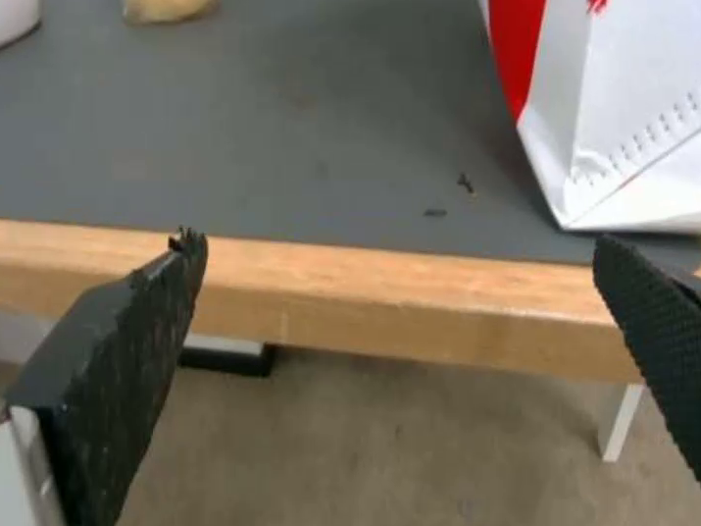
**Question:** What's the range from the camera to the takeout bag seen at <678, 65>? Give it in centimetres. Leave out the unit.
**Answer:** 17.6

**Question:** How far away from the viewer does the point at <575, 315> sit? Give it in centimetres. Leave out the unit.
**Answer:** 18.9

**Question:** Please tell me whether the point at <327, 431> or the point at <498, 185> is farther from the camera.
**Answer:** point at <327, 431>

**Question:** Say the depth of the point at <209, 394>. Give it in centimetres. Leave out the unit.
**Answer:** 118.6

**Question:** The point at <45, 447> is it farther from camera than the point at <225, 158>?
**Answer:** no

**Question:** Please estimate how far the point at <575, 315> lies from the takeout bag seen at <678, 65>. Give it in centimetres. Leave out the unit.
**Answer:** 8.2

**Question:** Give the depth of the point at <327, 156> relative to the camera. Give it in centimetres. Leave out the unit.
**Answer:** 26.4

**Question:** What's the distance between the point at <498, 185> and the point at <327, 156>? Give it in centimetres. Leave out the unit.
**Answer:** 9.3

